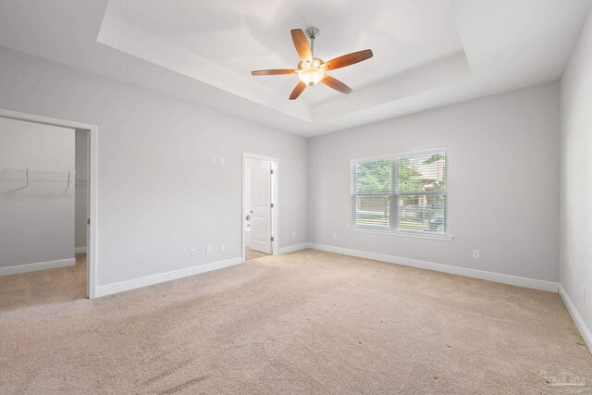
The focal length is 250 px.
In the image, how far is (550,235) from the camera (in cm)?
332

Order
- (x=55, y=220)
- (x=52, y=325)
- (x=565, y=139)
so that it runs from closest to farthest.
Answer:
(x=52, y=325)
(x=565, y=139)
(x=55, y=220)

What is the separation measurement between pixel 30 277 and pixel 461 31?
637cm

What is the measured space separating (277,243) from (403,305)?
10.1 ft

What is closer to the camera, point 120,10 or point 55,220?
point 120,10

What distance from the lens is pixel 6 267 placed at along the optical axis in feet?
13.0

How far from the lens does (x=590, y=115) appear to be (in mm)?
2061

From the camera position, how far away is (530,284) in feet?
11.2

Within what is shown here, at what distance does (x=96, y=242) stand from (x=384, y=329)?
343 centimetres

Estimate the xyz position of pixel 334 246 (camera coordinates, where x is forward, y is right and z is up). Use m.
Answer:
(5.70, 0.86, -1.10)

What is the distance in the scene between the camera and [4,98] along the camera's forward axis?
2646 mm

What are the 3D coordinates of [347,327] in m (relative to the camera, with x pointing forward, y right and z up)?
(2.39, 0.48, -1.23)

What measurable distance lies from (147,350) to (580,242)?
3.90 m

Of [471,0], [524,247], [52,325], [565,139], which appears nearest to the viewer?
[471,0]

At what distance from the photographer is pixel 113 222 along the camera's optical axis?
10.7 ft

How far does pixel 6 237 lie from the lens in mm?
4043

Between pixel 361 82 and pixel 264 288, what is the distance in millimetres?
3412

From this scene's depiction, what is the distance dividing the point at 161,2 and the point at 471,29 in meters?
2.87

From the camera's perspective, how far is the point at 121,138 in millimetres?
3355

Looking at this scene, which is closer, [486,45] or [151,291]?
[486,45]

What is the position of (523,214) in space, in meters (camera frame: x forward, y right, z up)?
(3.51, 3.14, -0.23)

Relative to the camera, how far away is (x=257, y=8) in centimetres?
242
